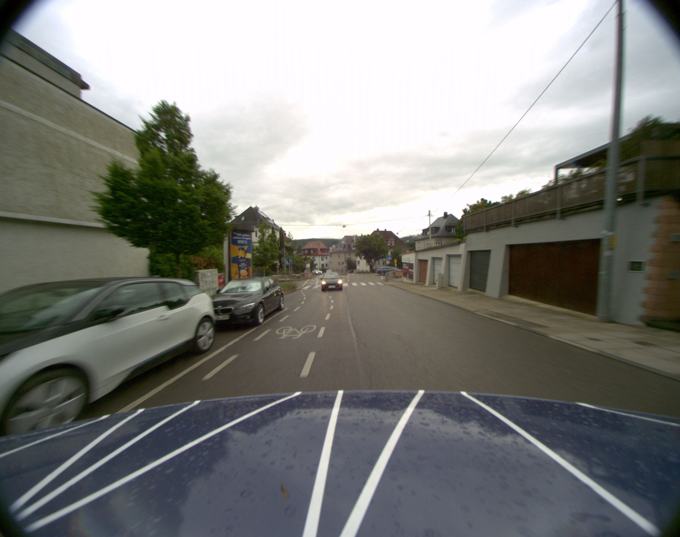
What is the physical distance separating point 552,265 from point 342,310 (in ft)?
25.2

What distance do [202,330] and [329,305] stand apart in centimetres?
673

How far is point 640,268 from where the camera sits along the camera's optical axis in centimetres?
564

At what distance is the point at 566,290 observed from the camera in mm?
7878

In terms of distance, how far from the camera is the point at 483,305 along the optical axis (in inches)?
388

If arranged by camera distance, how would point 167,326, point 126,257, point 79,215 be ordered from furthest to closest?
point 126,257, point 79,215, point 167,326

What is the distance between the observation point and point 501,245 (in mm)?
10854

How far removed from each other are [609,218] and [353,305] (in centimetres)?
851

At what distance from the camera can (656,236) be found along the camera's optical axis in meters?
5.37

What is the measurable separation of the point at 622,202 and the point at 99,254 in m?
16.2

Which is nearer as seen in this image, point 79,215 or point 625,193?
point 625,193

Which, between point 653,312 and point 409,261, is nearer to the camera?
point 653,312

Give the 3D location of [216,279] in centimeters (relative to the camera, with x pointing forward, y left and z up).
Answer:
(1568, 819, -55)

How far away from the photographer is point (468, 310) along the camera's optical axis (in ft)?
30.0

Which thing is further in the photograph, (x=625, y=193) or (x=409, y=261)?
(x=409, y=261)

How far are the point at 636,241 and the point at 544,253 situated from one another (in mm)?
3055

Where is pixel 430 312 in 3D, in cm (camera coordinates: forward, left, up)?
(907, -340, -157)

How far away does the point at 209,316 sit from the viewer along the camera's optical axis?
523cm

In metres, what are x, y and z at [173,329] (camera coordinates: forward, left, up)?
(3.96, 2.79, -0.98)

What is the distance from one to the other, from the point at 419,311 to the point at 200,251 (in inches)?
319

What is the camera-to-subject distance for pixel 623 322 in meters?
5.86

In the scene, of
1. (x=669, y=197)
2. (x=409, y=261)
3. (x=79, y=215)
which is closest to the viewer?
(x=669, y=197)

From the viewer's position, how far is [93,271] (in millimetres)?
8579
